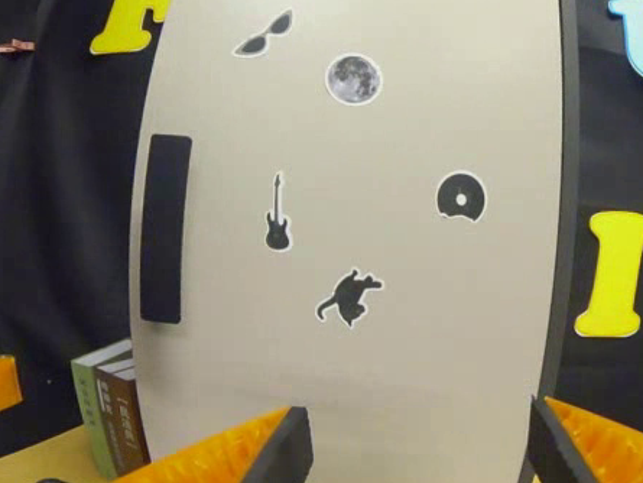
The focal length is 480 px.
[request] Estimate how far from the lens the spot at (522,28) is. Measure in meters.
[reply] Its depth is about 0.358 meters.
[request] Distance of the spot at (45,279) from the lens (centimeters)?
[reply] It's roughly 104.8 centimeters from the lens.
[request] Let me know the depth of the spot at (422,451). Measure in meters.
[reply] It's roughly 0.378 meters from the lens.
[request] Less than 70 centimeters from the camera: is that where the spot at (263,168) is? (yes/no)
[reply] yes
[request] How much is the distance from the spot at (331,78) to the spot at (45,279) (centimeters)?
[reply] About 104.4 centimeters, straight-line.
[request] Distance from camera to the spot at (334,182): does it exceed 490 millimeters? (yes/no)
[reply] no
